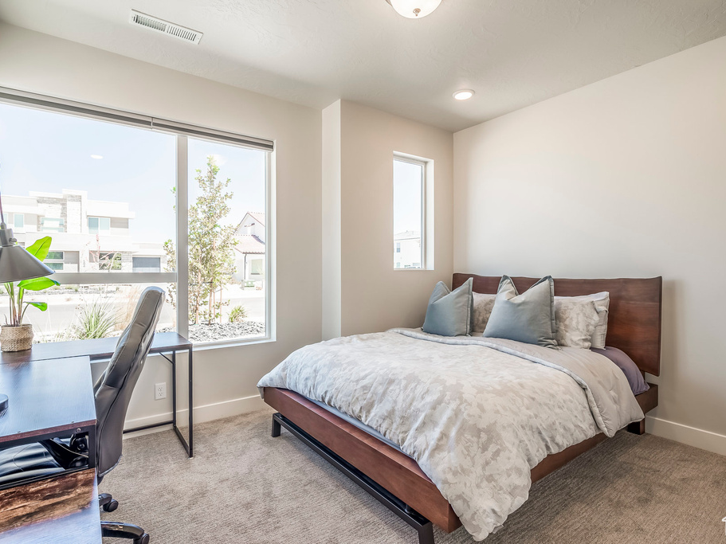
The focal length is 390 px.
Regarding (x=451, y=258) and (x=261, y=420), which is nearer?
(x=261, y=420)

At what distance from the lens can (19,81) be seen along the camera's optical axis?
7.62ft

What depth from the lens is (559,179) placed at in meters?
3.42

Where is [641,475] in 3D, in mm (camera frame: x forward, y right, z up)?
(2289, 1577, -1156)

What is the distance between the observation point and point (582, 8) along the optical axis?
7.40 feet

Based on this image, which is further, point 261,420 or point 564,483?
point 261,420

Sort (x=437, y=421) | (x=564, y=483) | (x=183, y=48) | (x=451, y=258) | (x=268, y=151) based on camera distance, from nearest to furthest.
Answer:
(x=437, y=421) < (x=564, y=483) < (x=183, y=48) < (x=268, y=151) < (x=451, y=258)

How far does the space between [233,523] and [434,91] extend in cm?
327

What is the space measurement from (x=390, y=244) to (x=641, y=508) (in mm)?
2506

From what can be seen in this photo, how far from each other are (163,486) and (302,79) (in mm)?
2896

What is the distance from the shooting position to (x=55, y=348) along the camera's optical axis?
2.17 meters

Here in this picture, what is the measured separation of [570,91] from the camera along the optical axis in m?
3.34

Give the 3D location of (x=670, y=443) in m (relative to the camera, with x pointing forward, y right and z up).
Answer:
(2.76, 2.10, -1.17)

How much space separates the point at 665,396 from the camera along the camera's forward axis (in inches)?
112

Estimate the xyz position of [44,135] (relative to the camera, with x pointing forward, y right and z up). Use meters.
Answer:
(2.49, -2.09, 0.89)

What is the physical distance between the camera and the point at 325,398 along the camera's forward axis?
221 centimetres

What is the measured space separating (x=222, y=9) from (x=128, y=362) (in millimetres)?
1993

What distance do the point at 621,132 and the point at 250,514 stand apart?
355cm

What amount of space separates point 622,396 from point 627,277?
3.53ft

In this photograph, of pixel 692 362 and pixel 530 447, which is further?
pixel 692 362

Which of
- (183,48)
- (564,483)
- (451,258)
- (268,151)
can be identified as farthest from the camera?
(451,258)

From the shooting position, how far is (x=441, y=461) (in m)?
1.52

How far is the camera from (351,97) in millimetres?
3369
